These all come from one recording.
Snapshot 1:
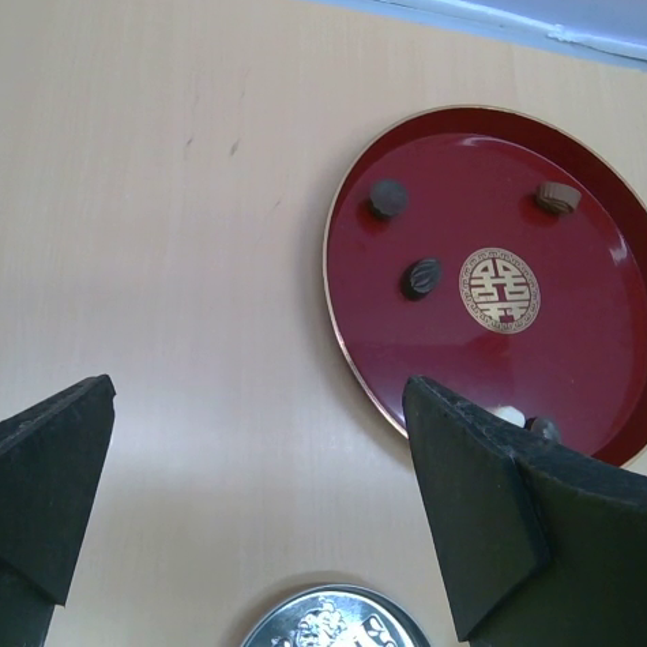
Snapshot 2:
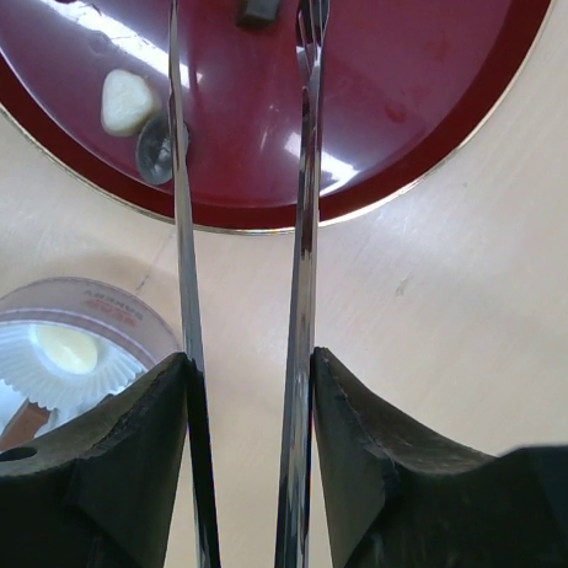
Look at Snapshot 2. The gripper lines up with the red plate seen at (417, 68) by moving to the right.
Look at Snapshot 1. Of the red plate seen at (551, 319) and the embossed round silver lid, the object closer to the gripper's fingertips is the embossed round silver lid.
